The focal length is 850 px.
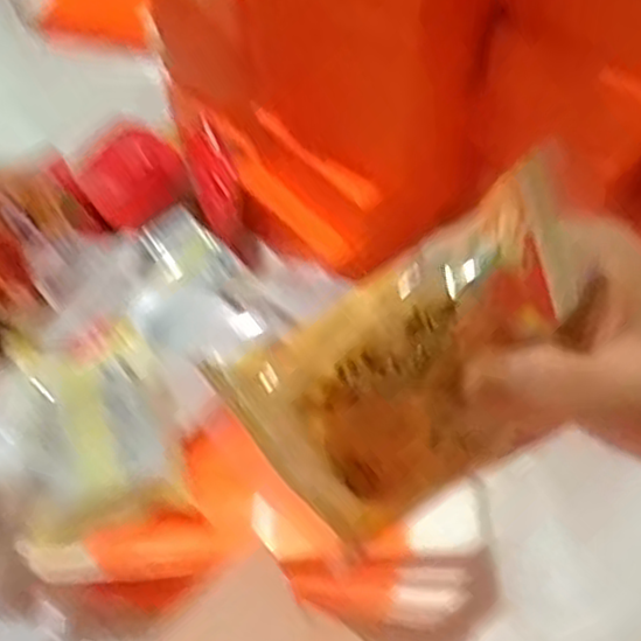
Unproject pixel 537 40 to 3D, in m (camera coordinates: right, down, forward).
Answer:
(0.134, -0.170, 0.538)

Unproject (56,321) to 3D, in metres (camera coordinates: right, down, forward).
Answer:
(-0.167, 0.003, 0.564)

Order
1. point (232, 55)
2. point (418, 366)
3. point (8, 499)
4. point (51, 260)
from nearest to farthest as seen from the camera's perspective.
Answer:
point (418, 366) < point (8, 499) < point (51, 260) < point (232, 55)

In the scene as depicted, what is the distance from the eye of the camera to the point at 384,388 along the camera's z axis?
23.2cm

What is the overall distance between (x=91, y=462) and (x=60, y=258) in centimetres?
17.0

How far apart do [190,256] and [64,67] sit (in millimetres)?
300

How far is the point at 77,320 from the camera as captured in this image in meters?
0.568

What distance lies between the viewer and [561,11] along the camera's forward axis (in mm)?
514

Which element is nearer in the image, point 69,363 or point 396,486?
point 396,486

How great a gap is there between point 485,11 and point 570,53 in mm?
62

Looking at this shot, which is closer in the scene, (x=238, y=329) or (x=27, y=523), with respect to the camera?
(x=27, y=523)

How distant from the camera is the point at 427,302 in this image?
0.229 meters

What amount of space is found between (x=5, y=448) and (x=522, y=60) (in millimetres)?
388

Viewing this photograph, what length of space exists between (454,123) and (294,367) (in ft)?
1.381

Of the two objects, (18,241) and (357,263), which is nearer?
(18,241)

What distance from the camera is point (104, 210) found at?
64.2 centimetres

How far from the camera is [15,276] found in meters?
0.564

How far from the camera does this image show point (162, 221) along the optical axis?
649mm

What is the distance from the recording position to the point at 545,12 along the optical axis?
1.709 ft

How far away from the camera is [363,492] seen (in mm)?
244

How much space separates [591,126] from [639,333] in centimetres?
33.1

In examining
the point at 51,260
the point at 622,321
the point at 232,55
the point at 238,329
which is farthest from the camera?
the point at 232,55

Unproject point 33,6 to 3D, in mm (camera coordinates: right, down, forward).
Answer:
(-269, -293, 875)
